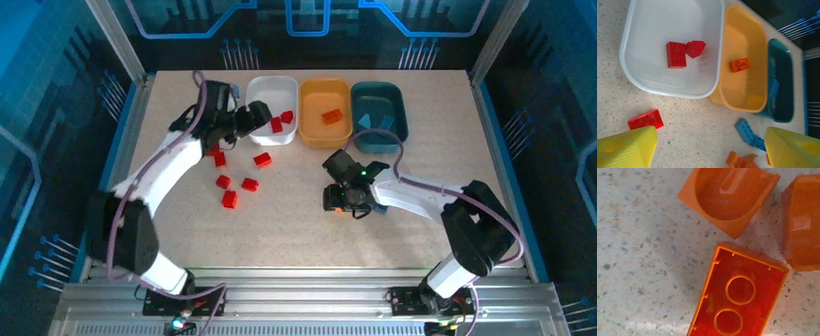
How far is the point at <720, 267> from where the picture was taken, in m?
0.108 metres
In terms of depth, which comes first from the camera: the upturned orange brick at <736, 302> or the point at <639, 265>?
the upturned orange brick at <736, 302>
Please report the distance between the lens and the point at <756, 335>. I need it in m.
0.098 metres
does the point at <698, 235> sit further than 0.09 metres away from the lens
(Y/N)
Y
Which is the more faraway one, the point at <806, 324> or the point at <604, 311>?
the point at <604, 311>
